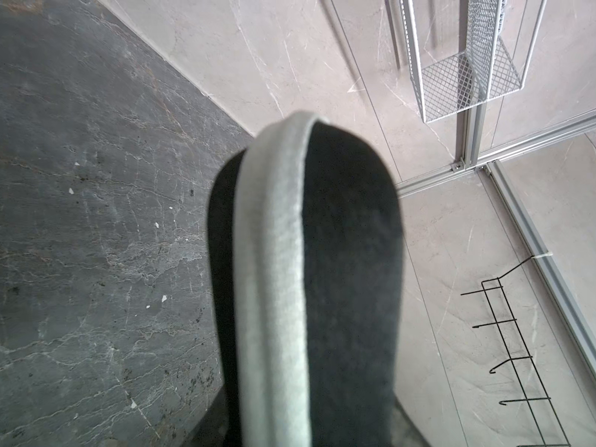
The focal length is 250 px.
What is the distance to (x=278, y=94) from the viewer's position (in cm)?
43.9

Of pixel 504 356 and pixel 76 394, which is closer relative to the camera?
pixel 76 394

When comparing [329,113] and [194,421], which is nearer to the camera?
[194,421]

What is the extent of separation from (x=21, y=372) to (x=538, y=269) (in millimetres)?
884

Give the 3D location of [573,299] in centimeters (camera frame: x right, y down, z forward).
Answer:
(62.4, 16.0, 55.2)

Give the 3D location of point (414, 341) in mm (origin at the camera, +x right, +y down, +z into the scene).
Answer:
(332, 311, 713)

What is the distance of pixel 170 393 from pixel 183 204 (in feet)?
0.582

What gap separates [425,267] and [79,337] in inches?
30.66

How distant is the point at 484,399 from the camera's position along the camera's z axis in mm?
604

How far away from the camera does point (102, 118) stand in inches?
9.67

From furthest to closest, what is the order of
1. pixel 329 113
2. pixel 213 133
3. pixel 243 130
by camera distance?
pixel 329 113 > pixel 243 130 > pixel 213 133

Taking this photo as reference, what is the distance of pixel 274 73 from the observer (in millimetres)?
404

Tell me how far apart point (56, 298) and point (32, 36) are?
0.680 ft

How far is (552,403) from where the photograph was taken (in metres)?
0.545

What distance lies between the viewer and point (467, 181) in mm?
744

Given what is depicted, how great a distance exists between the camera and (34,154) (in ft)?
0.635

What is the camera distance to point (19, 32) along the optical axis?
206 millimetres

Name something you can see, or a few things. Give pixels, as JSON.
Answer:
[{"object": "black sleeve", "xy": [352, 270]}]
